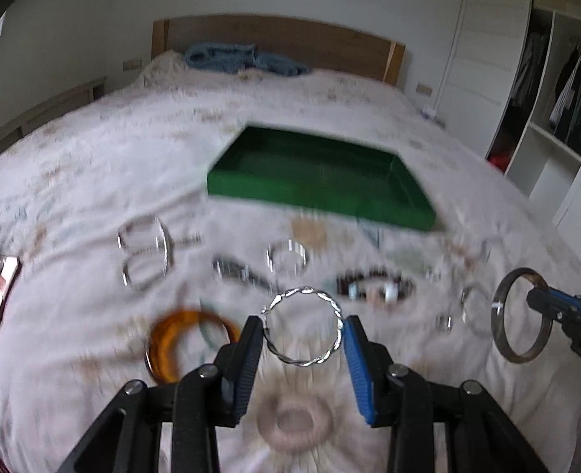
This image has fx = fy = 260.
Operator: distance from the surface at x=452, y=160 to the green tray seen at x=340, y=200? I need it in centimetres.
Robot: 58.5 cm
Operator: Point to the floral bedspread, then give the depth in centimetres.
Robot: x=98, y=173, 33.5 cm
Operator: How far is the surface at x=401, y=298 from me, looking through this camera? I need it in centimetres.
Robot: 22.5 cm
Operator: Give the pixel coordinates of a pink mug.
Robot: I can't answer that: there isn't a pink mug in the photo.
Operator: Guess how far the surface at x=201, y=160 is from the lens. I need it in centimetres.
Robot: 38.2 cm
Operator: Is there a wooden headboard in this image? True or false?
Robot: true
